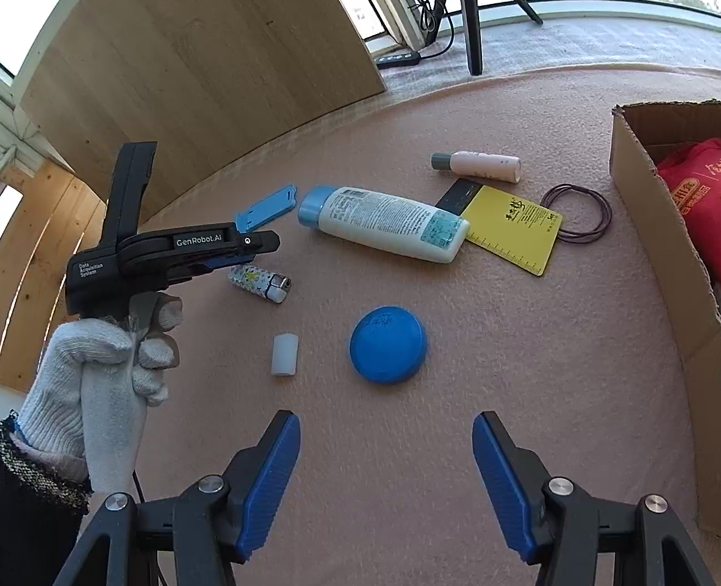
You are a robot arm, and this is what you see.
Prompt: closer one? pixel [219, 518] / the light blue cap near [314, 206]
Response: pixel [219, 518]

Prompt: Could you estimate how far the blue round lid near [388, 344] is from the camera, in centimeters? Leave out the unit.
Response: 21

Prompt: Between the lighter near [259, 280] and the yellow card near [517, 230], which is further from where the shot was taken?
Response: lighter

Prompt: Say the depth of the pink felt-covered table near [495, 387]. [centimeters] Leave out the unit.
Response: 18

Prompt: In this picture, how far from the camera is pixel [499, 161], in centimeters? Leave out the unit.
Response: 23

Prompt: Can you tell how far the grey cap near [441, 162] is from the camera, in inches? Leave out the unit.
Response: 10

